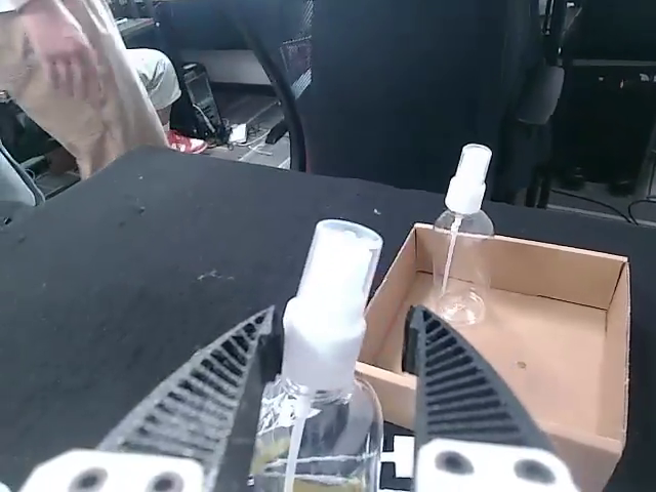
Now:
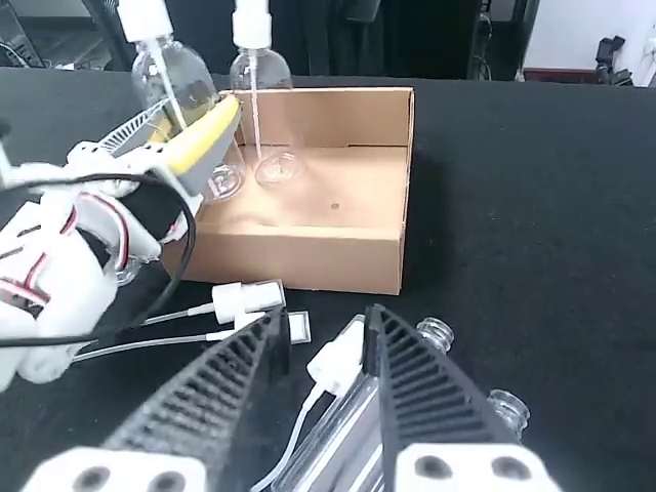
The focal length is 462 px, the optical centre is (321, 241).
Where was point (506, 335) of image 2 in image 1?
out of view
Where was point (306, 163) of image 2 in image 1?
[491, 307]
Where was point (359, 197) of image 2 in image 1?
[549, 360]
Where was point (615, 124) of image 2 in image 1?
out of view
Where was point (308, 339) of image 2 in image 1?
out of view
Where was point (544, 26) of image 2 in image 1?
out of view
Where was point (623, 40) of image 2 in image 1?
out of view
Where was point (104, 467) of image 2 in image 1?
on the gripper
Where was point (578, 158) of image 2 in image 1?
out of view
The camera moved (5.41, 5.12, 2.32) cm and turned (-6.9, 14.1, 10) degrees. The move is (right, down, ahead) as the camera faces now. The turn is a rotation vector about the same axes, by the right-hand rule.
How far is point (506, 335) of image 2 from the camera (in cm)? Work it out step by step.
In image 1: out of view, so can't triangulate
Depth by eye: about 25.4 cm
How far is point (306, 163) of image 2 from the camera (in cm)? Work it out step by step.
In image 1: (491, 307)
Lens distortion: small
Corrected for the turn = (491, 307) rotated by (6.9, -14.1, -10) degrees = (374, 230)
Parallax in x = 374 - 306 = 68 px
Pixels from centre = 374 - 321 = 53 px
Depth = (focal length * move right - pixels from centre * move ahead) / parallax = (462 * 5.41 - 53 * 2.32) / 68 = (2499.42 - 122.96) / 68 = 2376.46 / 68 = 34.9 cm
